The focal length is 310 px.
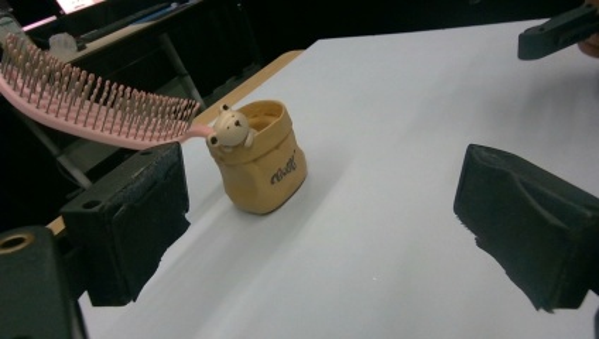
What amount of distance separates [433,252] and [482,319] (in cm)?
5.0

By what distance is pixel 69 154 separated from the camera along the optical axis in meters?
1.466

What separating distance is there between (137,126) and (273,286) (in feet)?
0.494

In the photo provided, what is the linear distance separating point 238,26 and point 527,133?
2483mm

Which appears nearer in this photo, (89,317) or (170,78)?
(89,317)

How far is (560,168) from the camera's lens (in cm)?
23.5

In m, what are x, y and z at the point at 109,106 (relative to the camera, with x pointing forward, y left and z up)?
(0.209, 0.131, 0.043)

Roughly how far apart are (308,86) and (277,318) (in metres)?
0.366

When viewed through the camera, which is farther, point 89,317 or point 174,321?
point 89,317

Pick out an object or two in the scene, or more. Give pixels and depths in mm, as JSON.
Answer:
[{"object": "pink hairbrush", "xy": [91, 108], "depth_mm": 200}, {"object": "small tan pouch-shaped holder", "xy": [264, 168], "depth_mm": 261}]

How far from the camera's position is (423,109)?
0.349m

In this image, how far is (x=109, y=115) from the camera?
206 mm

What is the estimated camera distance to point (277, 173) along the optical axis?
0.270m

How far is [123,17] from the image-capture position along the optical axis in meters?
1.477

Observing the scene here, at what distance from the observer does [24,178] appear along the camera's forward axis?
1343 mm

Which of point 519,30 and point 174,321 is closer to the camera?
point 174,321

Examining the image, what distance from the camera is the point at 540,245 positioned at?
6.7cm

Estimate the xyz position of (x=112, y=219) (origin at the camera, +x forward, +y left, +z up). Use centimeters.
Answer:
(6.4, 4.0, -1.1)
